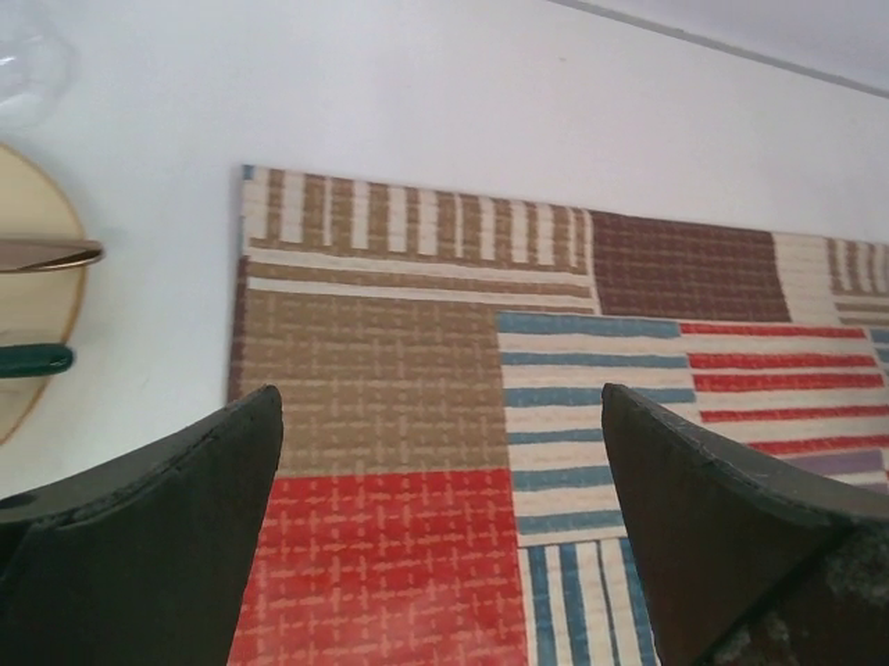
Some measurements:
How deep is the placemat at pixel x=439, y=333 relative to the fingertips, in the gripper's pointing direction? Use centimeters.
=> 14.1 cm.
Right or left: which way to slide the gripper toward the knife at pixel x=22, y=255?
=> Left.
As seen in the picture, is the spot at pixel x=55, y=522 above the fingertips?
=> No.
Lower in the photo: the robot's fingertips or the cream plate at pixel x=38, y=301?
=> The robot's fingertips.
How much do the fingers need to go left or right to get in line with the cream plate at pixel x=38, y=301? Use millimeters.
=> Left: 201 mm.
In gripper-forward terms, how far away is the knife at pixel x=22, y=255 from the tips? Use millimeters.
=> 117 mm.
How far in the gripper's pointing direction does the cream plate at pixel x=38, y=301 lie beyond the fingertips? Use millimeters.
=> 102 mm.
